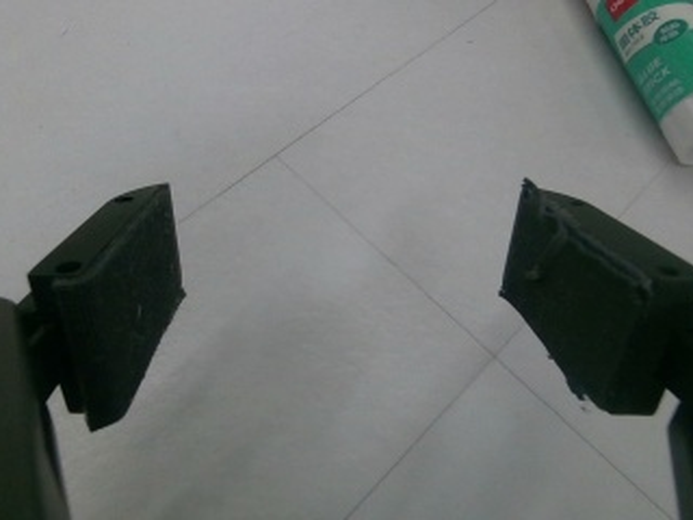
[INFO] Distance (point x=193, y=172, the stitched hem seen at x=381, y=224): can't see any stitched hem
[INFO] glue stick pixel: x=683, y=72
